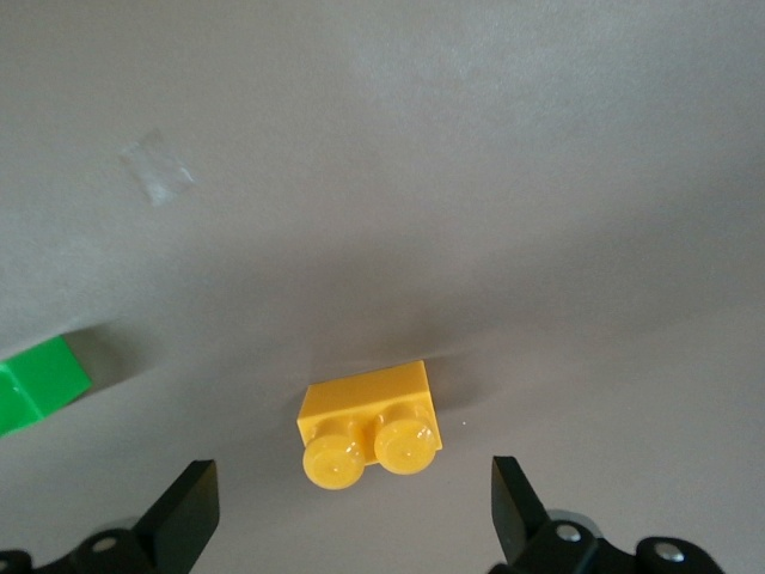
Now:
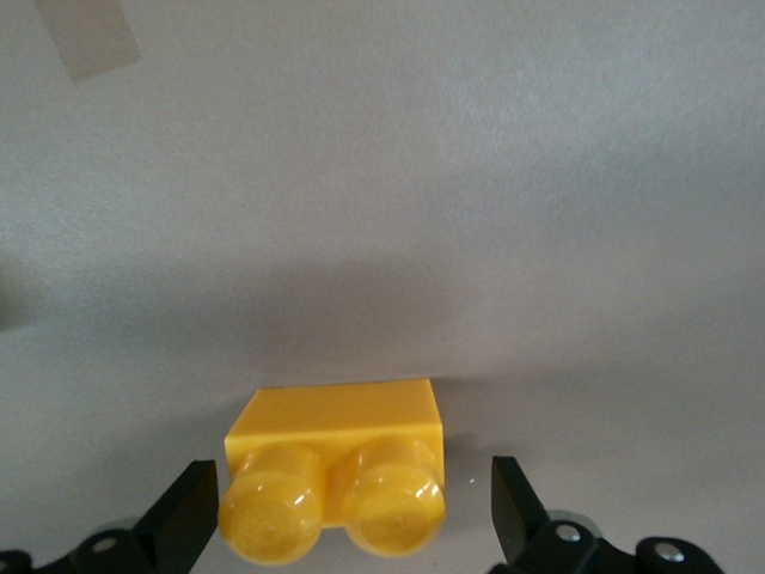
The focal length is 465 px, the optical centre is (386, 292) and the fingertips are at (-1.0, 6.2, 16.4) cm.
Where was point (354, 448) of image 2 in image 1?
[377, 414]
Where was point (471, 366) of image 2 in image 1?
[453, 344]
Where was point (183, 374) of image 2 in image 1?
[258, 384]
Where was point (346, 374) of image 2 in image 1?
[366, 366]
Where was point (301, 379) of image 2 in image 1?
[337, 374]
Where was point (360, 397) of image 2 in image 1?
[378, 380]
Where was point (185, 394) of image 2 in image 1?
[263, 396]
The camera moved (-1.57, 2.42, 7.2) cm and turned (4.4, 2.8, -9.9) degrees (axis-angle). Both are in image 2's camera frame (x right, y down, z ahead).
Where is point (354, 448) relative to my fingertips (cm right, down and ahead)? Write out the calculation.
Match in image 1: (377, 414)
Lens distortion: small
With the camera's turn undone = (377, 414) rotated by (-4.4, -2.8, 9.9) degrees = (329, 448)
Parallax in x = 329 - 354 = -25 px
Pixels from centre = 329 - 386 = -57 px
Depth = (focal length * move right - pixels from centre * move ahead) / parallax = (465 * (-1.57) - (-57) * 7.2) / (-25) = (-730.05 - (-410.4)) / (-25) = -319.65 / (-25) = 12.8 cm
Right of the camera = (x - centre x) * depth / focal length = (354 - 386) * 12.8 / 465 = -0.9 cm
Down from the camera = (y - centre y) * depth / focal length = (448 - 292) * 12.8 / 465 = 4.3 cm
From the fingertips = (right, down, depth) - fingertips = (-0.9, 4.3, 12.8) - (-1.0, 6.2, 16.4) = (0.1, -1.9, -3.6) cm
Between the fingers? no
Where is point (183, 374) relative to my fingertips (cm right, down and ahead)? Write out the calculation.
Match in image 1: (258, 384)
Lens distortion: small
With the camera's turn undone = (258, 384) rotated by (-4.4, -2.8, 9.9) degrees = (213, 397)
Parallax in x = 213 - 183 = 30 px
Pixels from centre = 213 - 386 = -173 px
Depth = (focal length * move right - pixels from centre * move ahead) / parallax = (465 * (-1.57) - (-173) * 7.2) / 30 = (-730.05 - (-1245.6)) / 30 = 515.55 / 30 = 17.2 cm
Right of the camera = (x - centre x) * depth / focal length = (183 - 386) * 17.2 / 465 = -7.5 cm
Down from the camera = (y - centre y) * depth / focal length = (374 - 292) * 17.2 / 465 = 3.0 cm
From the fingertips = (right, down, depth) - fingertips = (-7.5, 3.0, 17.2) - (-1.0, 6.2, 16.4) = (-6.5, -3.2, 0.8) cm
Between the fingers? no
